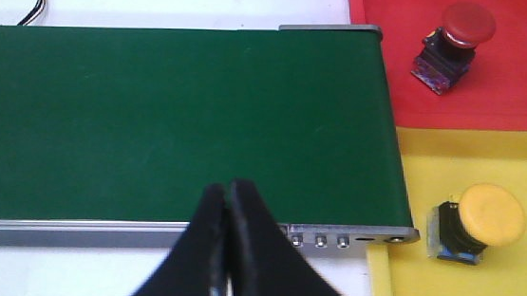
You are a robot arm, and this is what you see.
Judging by the camera image, is 'the gripper is not to the left of the red button at [457, 41]' false or true?
False.

Want the yellow plastic tray at [401, 291] farther from the image centre? Push it from which side, left or right?
Left.

